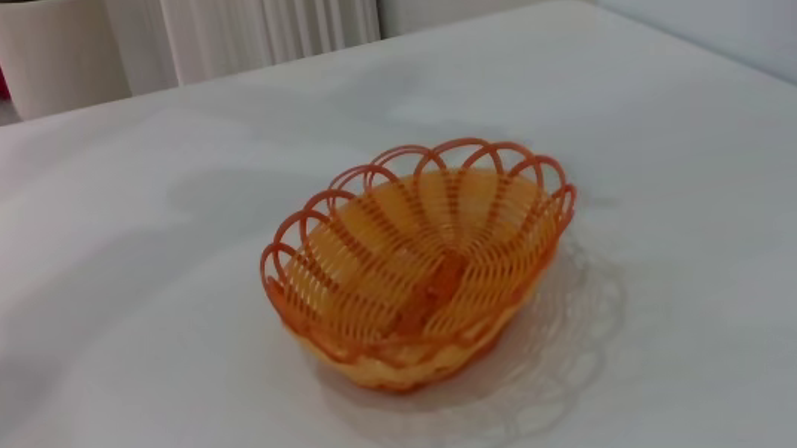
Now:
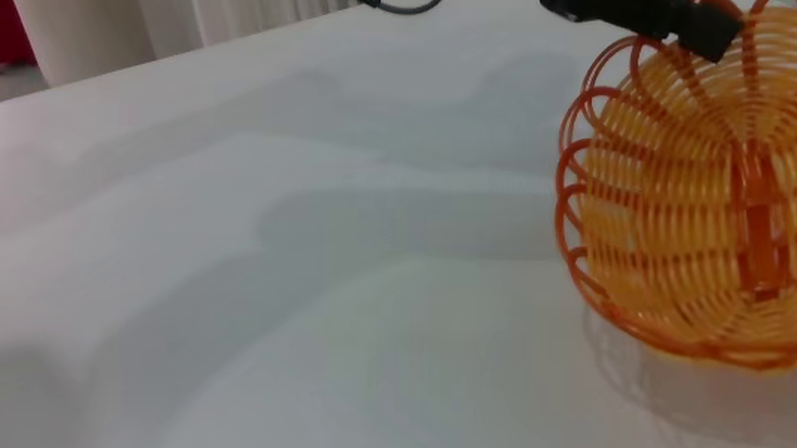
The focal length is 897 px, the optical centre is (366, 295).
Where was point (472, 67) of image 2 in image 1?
[441, 111]
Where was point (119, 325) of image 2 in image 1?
[96, 346]
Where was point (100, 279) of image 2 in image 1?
[77, 302]
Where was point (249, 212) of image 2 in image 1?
[224, 241]
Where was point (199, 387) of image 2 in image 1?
[174, 406]
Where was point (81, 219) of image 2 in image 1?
[59, 245]
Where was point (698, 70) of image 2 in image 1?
moved
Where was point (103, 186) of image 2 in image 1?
[81, 214]
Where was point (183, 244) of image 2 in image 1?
[160, 271]
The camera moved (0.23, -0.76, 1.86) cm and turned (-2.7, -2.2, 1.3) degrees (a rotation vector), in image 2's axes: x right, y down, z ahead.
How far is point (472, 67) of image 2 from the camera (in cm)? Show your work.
Same point in image 1: (441, 111)
Lens distortion: small
Without the rotation = (441, 111) rotated by (2.7, 2.2, -1.3) degrees = (472, 64)
Parallax in y = 64 - 67 = -3 px, too small to triangulate
Estimated depth ≈ 61.1 cm
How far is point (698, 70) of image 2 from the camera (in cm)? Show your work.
Same point in image 1: it moved, so can't triangulate
Estimated depth ≈ 34.0 cm
